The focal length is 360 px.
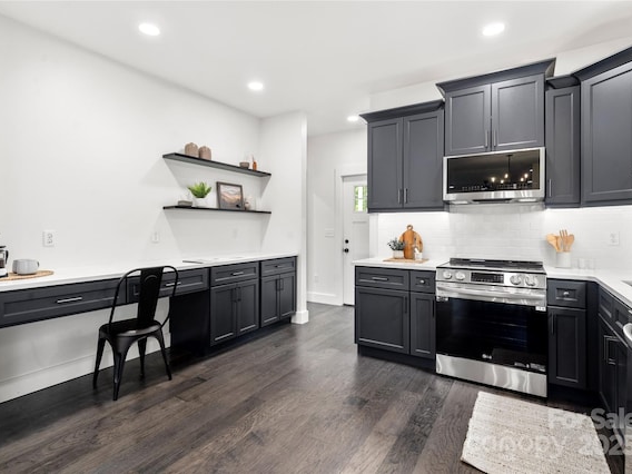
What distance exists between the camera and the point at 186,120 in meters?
4.05

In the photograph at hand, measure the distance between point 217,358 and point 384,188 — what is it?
2.41m

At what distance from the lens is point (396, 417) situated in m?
2.42

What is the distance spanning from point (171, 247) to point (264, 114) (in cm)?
228

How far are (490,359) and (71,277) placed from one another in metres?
3.20

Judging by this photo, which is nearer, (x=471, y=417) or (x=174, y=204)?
(x=471, y=417)

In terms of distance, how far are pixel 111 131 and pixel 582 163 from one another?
13.3 feet

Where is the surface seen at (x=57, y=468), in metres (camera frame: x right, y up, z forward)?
(-1.35, -1.21, 1.84)

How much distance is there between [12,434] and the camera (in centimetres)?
214

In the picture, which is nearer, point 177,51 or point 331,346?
point 177,51

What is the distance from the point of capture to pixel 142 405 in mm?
2520

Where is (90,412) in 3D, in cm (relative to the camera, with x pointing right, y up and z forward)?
(-155, -120, 242)

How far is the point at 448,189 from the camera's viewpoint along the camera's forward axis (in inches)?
132

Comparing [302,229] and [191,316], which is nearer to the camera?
[191,316]

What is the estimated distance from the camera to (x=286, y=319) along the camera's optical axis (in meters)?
4.76

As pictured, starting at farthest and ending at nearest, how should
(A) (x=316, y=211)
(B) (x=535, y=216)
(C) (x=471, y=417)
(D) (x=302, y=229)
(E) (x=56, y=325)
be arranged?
1. (A) (x=316, y=211)
2. (D) (x=302, y=229)
3. (B) (x=535, y=216)
4. (E) (x=56, y=325)
5. (C) (x=471, y=417)

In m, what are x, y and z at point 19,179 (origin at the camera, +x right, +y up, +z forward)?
(-2.28, 0.44, 2.69)

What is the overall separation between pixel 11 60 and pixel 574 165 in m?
4.46

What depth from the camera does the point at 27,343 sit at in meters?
2.69

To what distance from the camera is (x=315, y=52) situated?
129 inches

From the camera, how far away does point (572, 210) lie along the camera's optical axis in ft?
10.5

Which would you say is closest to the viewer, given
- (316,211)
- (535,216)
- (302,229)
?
(535,216)

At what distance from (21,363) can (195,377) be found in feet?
4.20
